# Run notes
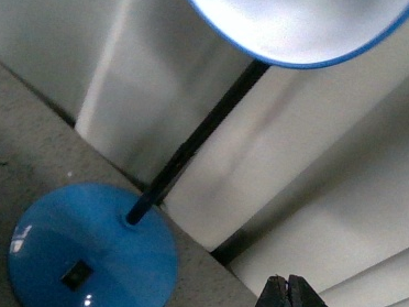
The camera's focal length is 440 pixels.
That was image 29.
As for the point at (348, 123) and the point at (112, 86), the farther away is the point at (112, 86).
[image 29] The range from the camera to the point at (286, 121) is 11.7 in.
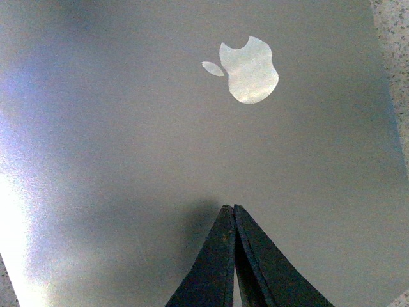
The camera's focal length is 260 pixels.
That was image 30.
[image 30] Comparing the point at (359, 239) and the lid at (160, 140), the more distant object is the point at (359, 239).
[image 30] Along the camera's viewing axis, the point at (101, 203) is 3.8 in out.
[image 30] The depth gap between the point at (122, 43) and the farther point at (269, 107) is 1.0 in.
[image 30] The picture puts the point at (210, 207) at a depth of 4.3 in.
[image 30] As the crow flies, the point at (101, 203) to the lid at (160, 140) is 1.3 in.
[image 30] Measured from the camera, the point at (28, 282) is 3.5 in away.
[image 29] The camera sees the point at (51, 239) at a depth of 14.3 in.
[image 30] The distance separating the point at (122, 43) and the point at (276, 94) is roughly 3.0 in.
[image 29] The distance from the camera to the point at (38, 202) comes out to 15.1 in.
